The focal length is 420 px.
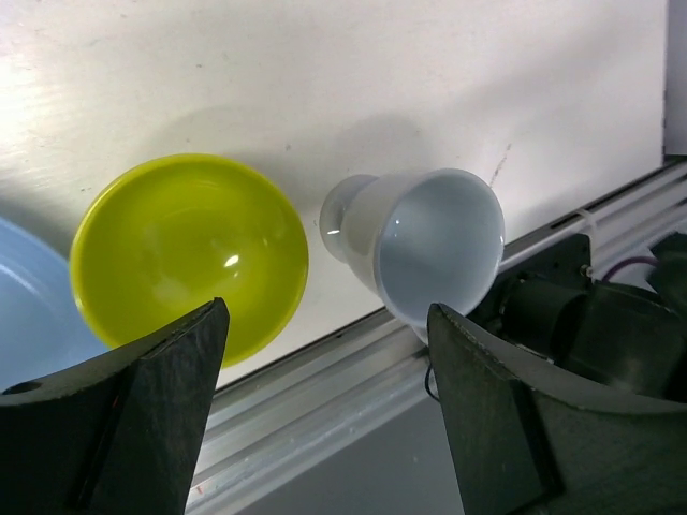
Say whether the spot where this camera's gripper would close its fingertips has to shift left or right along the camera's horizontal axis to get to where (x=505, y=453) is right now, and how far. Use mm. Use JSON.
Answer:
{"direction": "right", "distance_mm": 37}

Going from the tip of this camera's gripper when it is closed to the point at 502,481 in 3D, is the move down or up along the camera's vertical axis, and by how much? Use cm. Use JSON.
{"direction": "down", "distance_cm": 2.5}

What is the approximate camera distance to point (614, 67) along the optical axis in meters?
0.384

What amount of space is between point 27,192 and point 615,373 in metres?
0.357

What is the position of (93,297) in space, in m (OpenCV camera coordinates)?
(-0.114, 0.017, 0.192)

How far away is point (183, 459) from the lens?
11.1cm

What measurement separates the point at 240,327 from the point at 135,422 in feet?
0.517

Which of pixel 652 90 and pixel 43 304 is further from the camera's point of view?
pixel 652 90

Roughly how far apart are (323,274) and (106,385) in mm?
229

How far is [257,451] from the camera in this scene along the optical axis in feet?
1.027

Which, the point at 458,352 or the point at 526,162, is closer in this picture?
the point at 458,352

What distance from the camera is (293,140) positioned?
0.270 meters

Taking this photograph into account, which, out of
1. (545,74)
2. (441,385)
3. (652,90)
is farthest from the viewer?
(652,90)

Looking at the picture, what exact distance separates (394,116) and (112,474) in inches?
10.78

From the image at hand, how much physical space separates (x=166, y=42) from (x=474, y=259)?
212 mm

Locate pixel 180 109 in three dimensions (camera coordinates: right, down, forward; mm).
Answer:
(-92, -86, 238)

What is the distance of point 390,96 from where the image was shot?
29.2cm

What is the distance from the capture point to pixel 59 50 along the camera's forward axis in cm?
20.8

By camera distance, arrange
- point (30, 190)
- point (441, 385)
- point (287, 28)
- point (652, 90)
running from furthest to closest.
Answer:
point (652, 90)
point (287, 28)
point (30, 190)
point (441, 385)

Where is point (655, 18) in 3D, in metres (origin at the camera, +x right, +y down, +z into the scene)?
(0.296, -0.228, 0.393)

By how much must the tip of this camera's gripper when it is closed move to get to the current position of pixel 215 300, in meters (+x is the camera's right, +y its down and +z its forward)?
(-0.038, -0.004, -0.005)

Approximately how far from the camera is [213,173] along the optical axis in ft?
0.691

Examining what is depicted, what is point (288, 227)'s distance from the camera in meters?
0.229

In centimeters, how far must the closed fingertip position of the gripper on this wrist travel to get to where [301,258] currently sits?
8.6

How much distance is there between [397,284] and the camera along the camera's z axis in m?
0.246

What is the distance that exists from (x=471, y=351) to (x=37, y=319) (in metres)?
0.232

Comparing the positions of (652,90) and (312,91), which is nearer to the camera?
(312,91)
